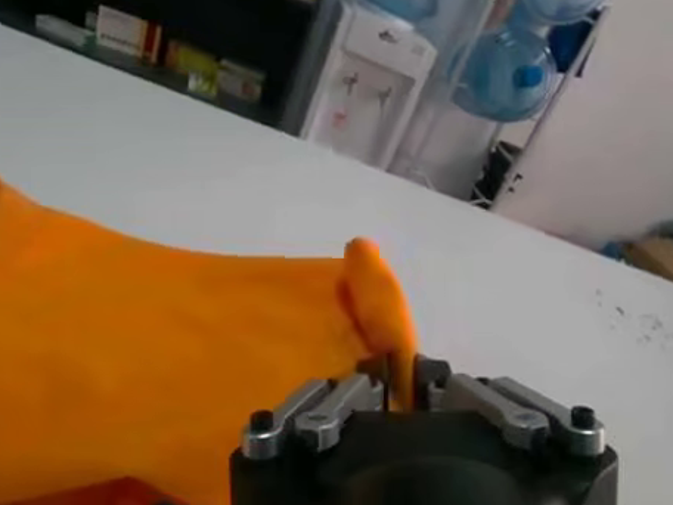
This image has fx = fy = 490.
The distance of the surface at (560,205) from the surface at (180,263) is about 210.1 cm.
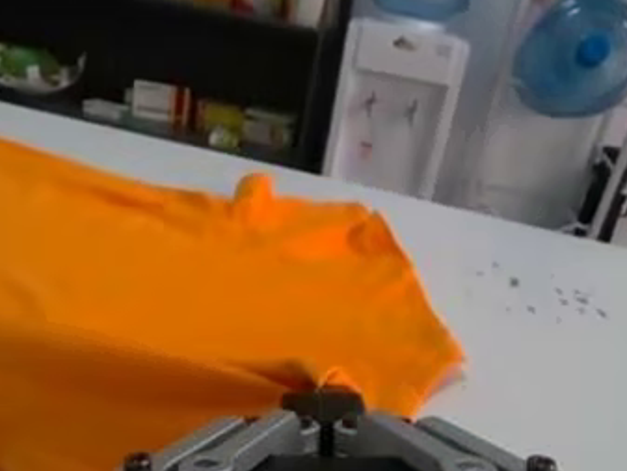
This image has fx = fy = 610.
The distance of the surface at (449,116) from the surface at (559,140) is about 50.5 cm.
